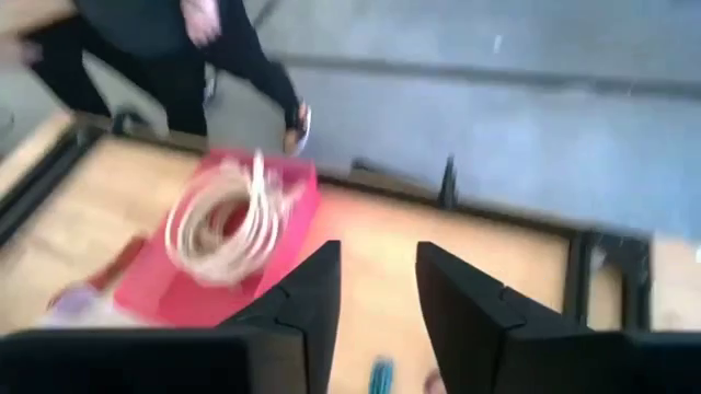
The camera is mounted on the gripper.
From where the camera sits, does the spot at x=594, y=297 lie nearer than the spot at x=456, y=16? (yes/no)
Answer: Yes
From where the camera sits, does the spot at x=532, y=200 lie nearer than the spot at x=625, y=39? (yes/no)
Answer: Yes
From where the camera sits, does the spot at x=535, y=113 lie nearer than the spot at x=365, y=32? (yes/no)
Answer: Yes
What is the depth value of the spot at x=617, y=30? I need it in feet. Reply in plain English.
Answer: That's 5.9 ft.
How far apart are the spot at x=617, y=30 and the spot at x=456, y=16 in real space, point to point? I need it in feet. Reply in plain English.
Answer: The distance is about 2.7 ft.
